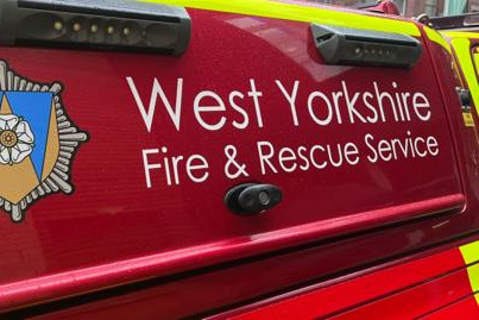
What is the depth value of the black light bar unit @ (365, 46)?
Around 2.55 m.

